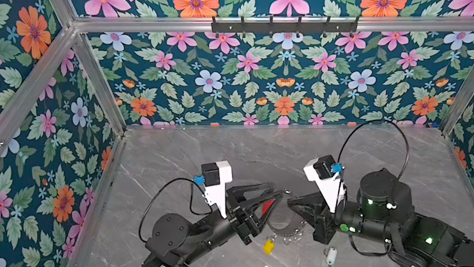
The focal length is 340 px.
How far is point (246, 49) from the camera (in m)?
1.036
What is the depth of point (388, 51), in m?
1.039
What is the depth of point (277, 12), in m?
0.945
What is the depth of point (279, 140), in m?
1.204
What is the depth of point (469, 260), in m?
0.477
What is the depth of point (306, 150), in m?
1.168
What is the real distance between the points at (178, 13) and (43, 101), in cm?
41.8
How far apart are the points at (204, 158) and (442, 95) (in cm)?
83.9
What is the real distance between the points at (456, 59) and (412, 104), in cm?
19.9
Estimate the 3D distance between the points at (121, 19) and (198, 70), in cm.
25.6
